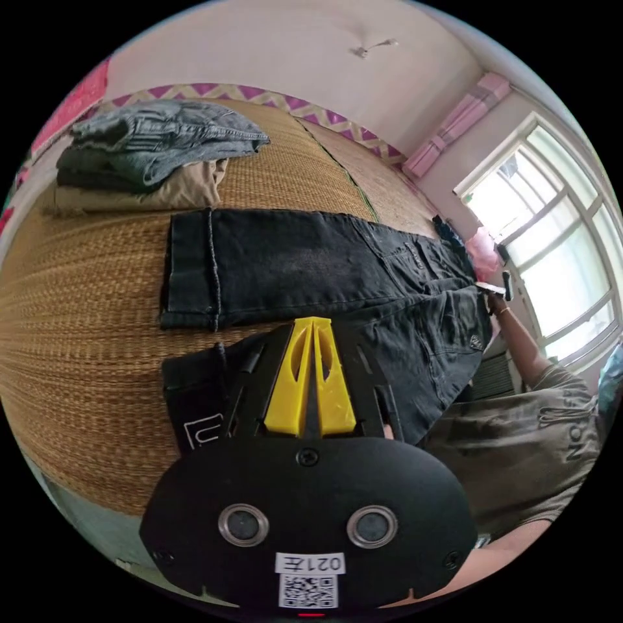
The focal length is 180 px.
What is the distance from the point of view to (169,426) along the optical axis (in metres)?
0.153

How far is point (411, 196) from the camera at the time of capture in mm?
1486

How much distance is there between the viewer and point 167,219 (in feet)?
0.843

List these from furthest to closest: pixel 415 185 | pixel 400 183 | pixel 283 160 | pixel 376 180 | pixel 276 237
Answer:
pixel 415 185, pixel 400 183, pixel 376 180, pixel 283 160, pixel 276 237

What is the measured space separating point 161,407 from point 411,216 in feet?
4.636

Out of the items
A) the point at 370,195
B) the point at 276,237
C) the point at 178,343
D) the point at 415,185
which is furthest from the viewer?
the point at 415,185

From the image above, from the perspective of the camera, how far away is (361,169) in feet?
3.500

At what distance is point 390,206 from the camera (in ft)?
2.847

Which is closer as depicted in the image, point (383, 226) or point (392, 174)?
point (383, 226)

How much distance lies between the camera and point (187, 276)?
0.729ft

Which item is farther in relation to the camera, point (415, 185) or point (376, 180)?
point (415, 185)

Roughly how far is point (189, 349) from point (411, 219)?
1.272 m

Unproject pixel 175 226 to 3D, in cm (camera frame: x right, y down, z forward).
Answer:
(-24.1, -15.8, 24.1)

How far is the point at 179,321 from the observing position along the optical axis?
0.655 feet

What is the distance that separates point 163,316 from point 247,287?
0.128 metres

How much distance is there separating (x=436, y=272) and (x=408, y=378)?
0.605m

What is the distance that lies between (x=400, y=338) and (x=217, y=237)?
1.377 ft

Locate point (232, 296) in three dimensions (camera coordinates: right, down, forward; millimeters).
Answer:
(-116, -30, 244)

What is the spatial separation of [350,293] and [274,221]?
0.218 metres

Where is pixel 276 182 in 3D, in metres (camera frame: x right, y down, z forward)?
(-0.111, -0.399, 0.448)

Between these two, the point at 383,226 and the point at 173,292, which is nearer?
the point at 173,292

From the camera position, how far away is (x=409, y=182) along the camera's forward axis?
2.129 meters

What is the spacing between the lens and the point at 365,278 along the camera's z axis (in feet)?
1.316
